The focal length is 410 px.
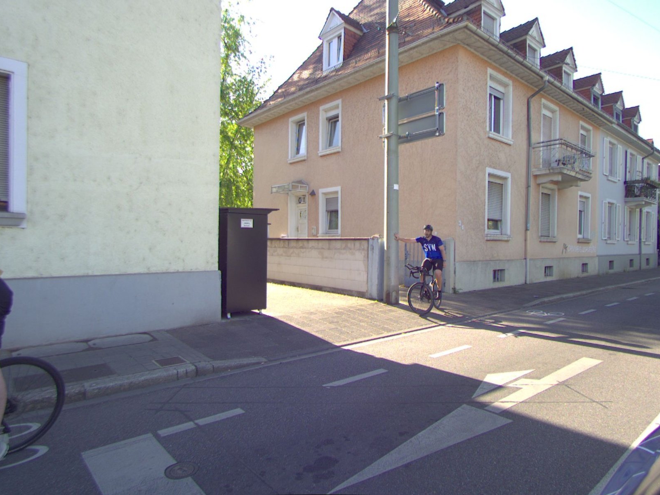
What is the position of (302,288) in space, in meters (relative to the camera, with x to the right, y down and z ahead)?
(-0.79, 1.12, 11.51)

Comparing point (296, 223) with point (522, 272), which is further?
point (296, 223)

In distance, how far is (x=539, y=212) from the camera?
52.4 ft

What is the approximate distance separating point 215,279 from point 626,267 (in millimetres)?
24889

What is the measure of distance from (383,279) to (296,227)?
9.18m

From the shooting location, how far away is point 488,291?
1229 centimetres

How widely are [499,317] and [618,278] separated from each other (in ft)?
40.3

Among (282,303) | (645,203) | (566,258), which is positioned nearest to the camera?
(282,303)

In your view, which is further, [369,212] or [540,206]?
[540,206]

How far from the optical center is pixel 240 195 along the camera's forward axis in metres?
28.0

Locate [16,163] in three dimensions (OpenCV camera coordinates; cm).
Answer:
(-411, -105, 526)

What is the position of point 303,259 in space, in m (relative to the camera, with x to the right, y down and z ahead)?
(-0.80, 0.34, 12.17)

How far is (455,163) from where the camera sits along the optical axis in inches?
481

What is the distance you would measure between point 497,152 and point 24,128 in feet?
41.9

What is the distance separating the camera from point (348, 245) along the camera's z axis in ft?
35.1

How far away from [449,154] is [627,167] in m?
17.5

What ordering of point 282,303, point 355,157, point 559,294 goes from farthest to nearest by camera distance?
point 355,157 > point 559,294 > point 282,303

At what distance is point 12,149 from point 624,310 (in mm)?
12250

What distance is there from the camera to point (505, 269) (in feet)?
46.9

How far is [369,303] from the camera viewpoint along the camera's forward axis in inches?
364

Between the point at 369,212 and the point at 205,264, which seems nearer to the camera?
the point at 205,264

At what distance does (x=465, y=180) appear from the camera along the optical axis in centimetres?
1239

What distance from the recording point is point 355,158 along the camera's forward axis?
604 inches
